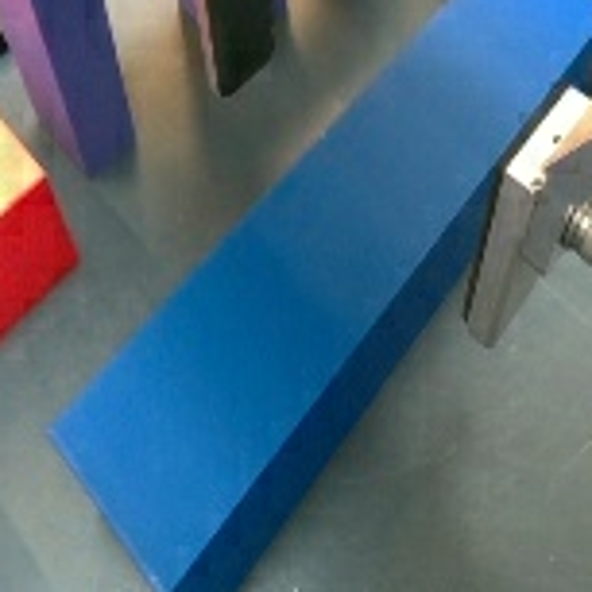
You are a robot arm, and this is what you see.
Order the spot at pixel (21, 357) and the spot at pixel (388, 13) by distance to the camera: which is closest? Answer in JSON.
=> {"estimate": "spot at pixel (21, 357)"}
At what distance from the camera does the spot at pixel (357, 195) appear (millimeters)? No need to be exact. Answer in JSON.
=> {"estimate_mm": 147}
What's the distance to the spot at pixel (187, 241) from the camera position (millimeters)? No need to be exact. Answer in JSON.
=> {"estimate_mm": 187}
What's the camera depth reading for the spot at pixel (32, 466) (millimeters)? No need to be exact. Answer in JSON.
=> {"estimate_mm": 158}
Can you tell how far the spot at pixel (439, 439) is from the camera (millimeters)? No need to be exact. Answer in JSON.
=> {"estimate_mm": 160}
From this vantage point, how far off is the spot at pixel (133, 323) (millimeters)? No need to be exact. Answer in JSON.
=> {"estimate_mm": 176}
